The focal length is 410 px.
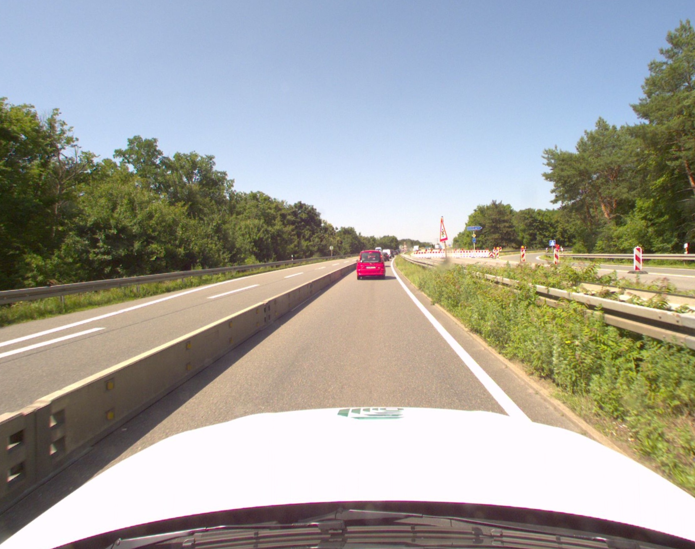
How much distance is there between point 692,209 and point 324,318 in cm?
3241

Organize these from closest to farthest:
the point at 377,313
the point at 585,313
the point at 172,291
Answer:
the point at 585,313 → the point at 377,313 → the point at 172,291

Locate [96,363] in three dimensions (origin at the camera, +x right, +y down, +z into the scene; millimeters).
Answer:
(-3528, 1232, 5970)

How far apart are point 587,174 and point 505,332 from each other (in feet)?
147

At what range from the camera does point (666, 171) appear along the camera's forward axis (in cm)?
3037

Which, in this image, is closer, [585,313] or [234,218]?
[585,313]

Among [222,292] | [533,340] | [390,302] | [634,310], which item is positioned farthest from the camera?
[222,292]

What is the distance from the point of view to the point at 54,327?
9229 mm

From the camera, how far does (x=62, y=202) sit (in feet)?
110

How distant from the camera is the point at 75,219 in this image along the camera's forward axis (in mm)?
24629

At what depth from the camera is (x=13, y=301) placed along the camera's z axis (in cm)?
1062

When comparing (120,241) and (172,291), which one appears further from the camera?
(120,241)

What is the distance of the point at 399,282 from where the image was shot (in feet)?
66.8

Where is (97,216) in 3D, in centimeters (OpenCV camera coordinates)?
(-1249, -292, 2086)

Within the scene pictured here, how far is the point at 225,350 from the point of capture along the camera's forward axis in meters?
6.45

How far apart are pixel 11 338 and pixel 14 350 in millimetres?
1494

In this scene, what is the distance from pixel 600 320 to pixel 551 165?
153 feet

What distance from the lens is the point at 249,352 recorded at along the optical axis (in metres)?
6.54

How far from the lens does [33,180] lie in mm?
31790

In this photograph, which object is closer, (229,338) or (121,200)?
(229,338)

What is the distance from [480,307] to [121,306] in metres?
11.0

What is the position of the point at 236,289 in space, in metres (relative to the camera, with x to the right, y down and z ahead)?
(-4.92, 0.62, 18.42)

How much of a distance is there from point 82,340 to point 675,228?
39421mm
